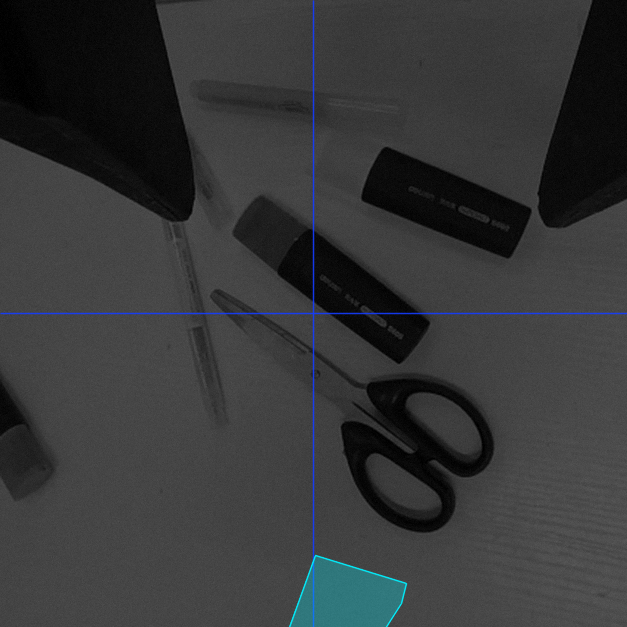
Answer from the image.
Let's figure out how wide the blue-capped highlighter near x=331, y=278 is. approx. 0.027 metres
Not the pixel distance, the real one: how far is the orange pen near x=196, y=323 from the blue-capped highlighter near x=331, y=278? approx. 0.079 metres
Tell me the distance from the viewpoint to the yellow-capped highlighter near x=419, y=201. approx. 0.255 metres
